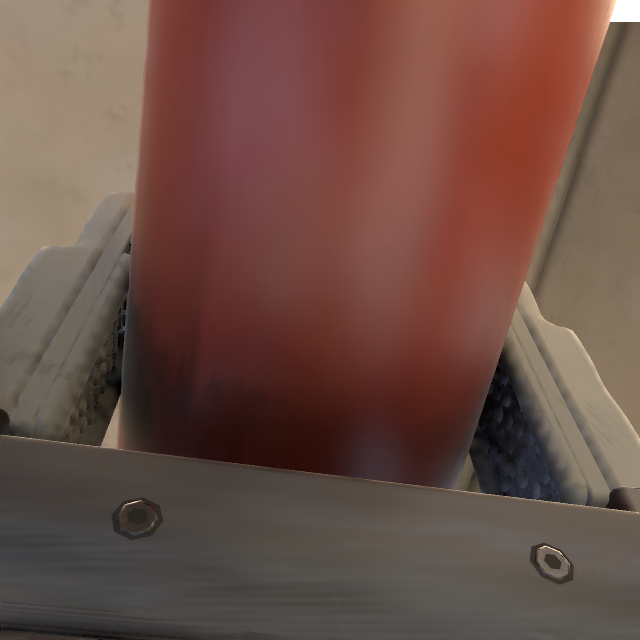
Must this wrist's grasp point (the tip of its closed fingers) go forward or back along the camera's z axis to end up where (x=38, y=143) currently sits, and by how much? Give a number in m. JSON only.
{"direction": "forward", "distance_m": 0.888}

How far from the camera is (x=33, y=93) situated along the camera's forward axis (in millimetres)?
1008

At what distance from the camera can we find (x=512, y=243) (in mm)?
94

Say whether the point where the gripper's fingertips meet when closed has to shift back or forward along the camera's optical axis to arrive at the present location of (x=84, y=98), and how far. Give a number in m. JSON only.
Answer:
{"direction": "forward", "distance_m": 0.890}

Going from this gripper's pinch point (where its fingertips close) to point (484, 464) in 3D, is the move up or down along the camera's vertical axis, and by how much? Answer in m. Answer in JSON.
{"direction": "down", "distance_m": 0.041}

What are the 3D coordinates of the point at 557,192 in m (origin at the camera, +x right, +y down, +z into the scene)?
(0.624, -0.335, 1.597)

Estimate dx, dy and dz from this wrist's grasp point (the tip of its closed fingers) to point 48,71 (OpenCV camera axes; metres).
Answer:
(-0.446, -0.399, 0.851)

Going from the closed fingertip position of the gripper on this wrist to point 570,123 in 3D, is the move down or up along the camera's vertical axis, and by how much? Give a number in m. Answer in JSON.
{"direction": "up", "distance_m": 0.019}

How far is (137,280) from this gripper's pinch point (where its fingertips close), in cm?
5.6

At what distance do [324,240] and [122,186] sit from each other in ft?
3.72

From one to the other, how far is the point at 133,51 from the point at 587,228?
45.33 inches

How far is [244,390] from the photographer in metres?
0.09

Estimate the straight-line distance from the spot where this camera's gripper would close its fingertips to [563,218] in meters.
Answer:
1.63

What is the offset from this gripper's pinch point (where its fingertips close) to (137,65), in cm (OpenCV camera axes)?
(-31.4, -43.1, 90.3)

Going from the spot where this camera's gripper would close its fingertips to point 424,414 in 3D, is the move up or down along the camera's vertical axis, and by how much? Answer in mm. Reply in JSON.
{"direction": "down", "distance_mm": 27}

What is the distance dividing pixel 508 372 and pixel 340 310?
1.78 inches

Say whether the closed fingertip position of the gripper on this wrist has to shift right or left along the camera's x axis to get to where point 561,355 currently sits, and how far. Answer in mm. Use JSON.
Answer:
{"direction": "right", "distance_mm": 49}

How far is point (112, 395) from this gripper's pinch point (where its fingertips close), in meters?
0.06

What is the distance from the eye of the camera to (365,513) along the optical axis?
0.07 m

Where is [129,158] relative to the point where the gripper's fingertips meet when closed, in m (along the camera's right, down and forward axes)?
(-0.346, -0.285, 0.961)
